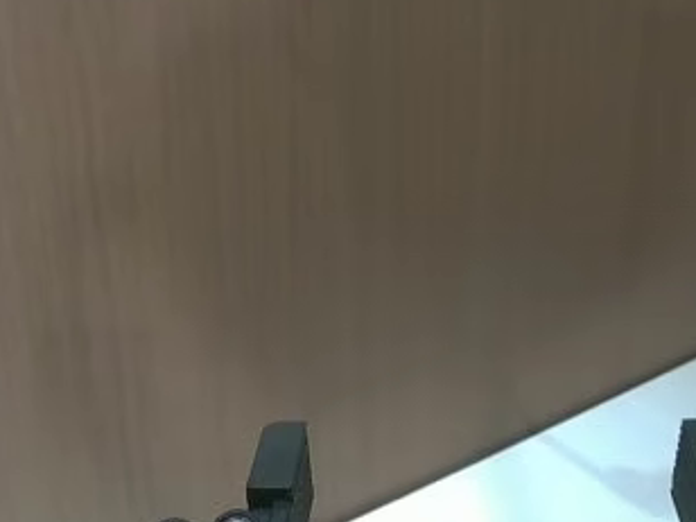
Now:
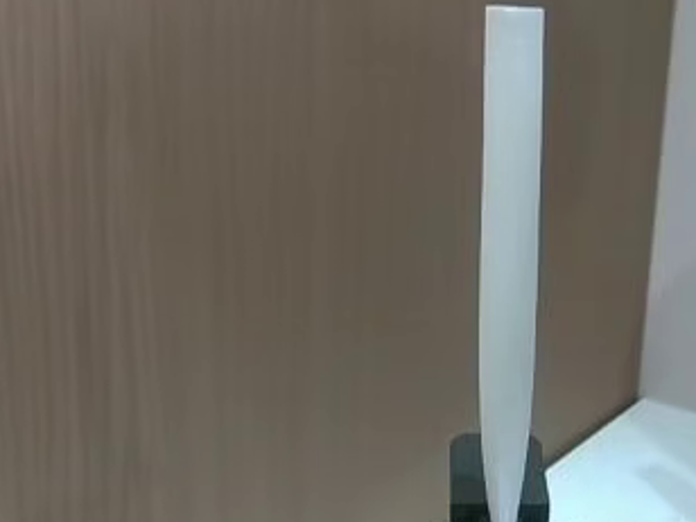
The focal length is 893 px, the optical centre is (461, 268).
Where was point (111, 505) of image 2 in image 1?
[313, 321]
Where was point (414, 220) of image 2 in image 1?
[570, 113]
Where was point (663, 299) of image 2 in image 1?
out of view
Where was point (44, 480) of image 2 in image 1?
[264, 292]
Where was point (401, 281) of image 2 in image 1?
[556, 166]
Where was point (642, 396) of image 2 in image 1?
out of view
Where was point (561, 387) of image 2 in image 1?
out of view
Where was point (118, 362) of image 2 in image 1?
[320, 206]
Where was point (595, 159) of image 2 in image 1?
out of view
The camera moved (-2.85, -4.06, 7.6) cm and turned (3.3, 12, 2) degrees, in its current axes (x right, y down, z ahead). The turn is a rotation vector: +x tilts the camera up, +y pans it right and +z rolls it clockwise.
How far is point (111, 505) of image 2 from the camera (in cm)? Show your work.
Same point in image 1: (313, 321)
Lens distortion: small
Without the rotation = (313, 321) rotated by (-3.3, -12, -2) degrees = (112, 387)
Disparity in y = 387 - 505 = -118 px
Pixels from centre = 387 - 268 = 119 px
Depth = (focal length × move down - pixels from centre × move ahead) / disparity = (893 × (-4.06) - 119 × 7.6) / (-118) = (-3625.58 - 904.4) / (-118) = -4529.98 / (-118) = 38.4 cm
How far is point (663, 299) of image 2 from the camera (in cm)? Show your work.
Same point in image 1: out of view, so can't triangulate
Depth ≈ 84.3 cm
